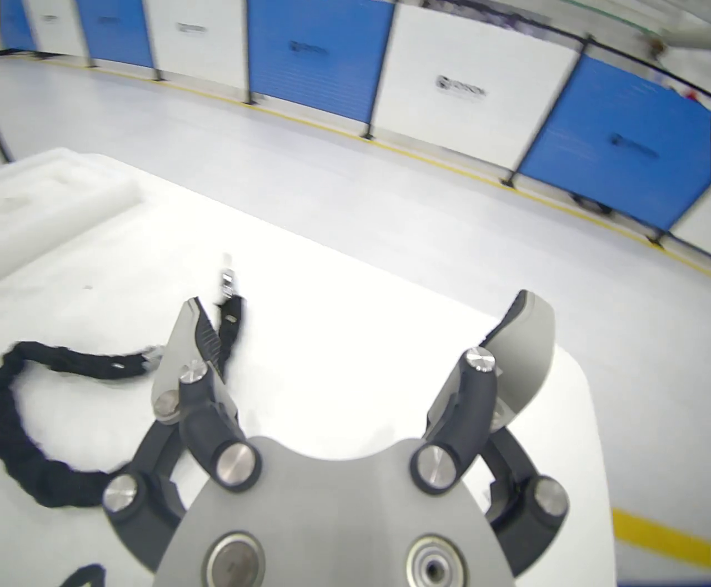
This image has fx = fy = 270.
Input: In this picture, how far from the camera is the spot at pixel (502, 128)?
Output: 2182 millimetres.
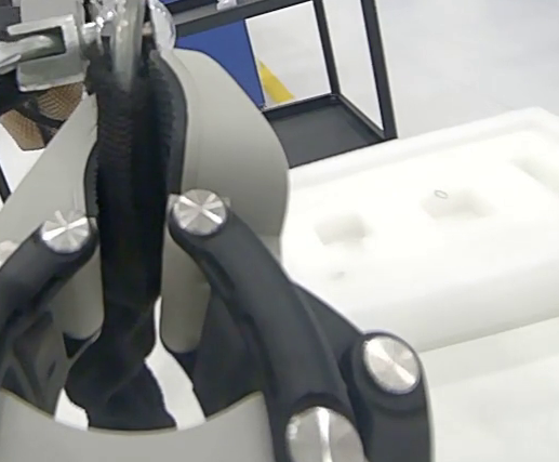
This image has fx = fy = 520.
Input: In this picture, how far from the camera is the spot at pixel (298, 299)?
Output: 83 millimetres.
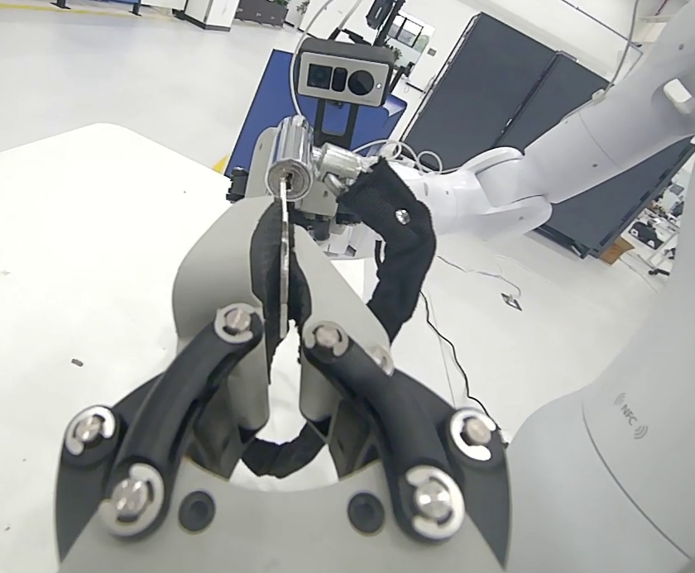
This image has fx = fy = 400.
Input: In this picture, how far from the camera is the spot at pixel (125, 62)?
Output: 2774 millimetres.
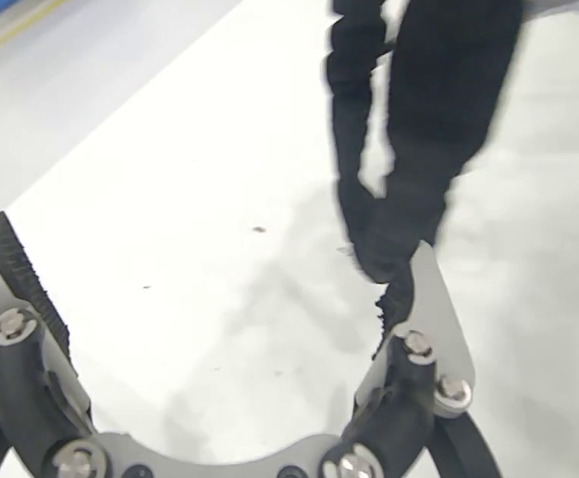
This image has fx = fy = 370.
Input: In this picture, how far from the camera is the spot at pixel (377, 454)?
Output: 70 millimetres.
